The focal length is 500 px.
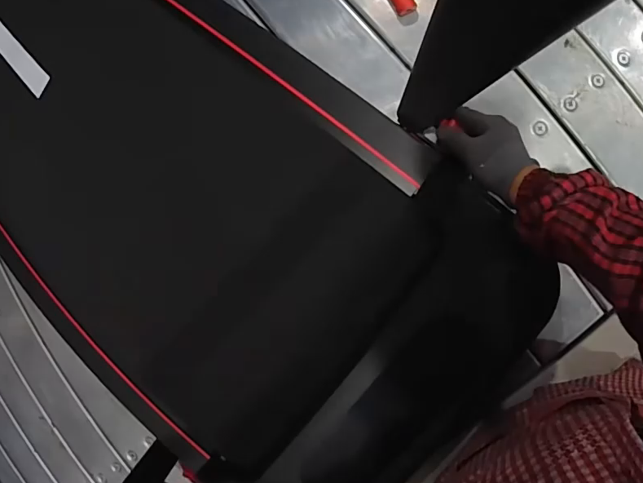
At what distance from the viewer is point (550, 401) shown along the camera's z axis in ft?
1.458

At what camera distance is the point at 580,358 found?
0.537 metres

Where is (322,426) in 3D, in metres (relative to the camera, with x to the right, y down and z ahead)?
(-0.003, 0.198, 0.513)

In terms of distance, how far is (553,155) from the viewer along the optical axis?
0.539 metres

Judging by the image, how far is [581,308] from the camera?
0.547 metres

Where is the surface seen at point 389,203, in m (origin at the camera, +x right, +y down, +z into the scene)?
(0.069, -0.038, 0.504)

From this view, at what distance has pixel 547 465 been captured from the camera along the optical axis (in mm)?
238

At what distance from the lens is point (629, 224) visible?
0.350 meters

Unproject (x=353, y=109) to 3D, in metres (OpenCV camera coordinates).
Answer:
(0.032, -0.137, 0.508)

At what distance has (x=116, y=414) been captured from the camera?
2.320ft

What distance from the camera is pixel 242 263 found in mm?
550

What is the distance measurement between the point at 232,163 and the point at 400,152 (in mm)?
188

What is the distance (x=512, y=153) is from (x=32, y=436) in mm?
898

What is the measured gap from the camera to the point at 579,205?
386mm
